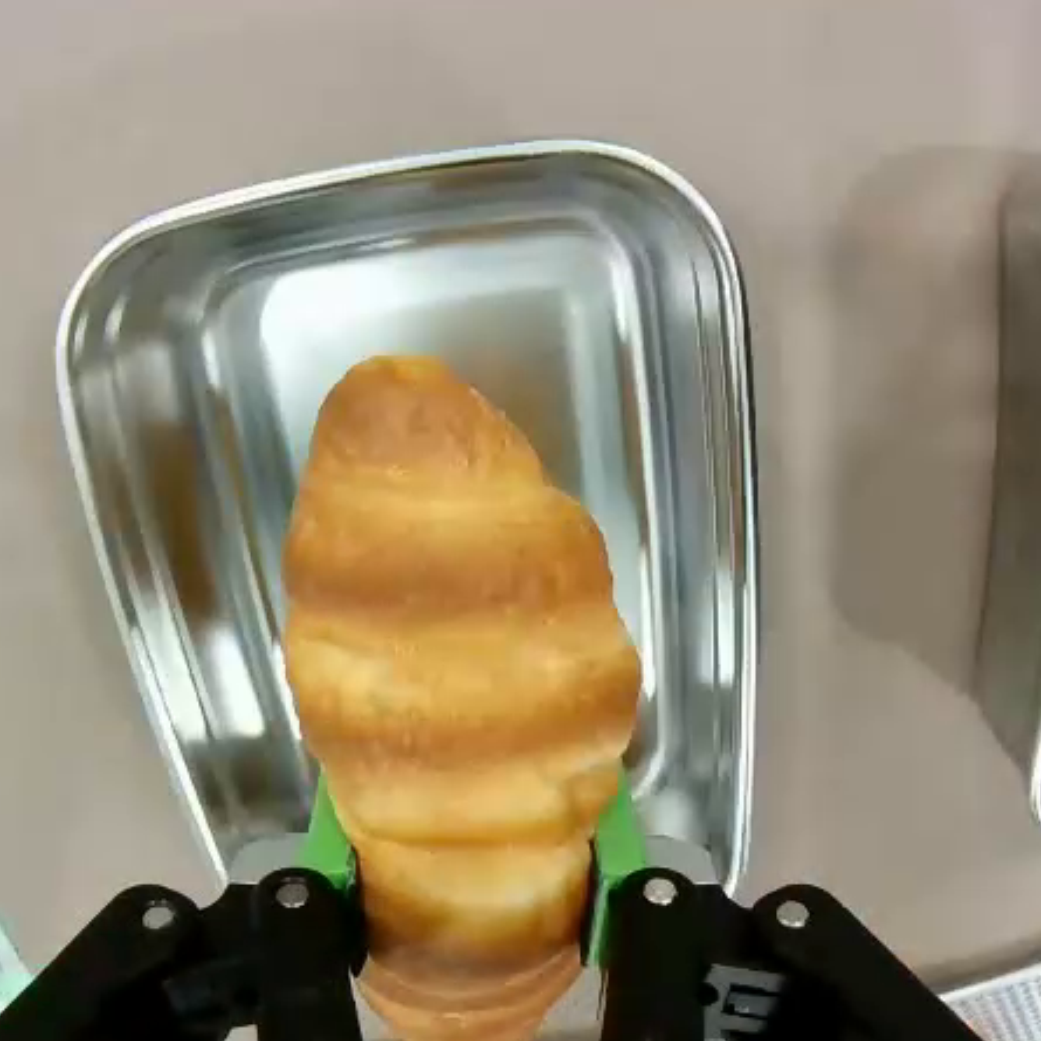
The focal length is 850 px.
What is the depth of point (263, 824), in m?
0.215
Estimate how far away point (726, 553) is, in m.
0.163
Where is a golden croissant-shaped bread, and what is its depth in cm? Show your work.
Location: (459, 656)
Edge pixels: (308, 743), (636, 667)
Apparent size = sqrt((636 - 308)^2 + (743 - 667)^2) = 337 px
True size: about 4.4 cm
Depth = focal length * true size / apparent size = 850 * 4.4 / 337 = 11.1 cm
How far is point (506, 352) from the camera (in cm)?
19.4
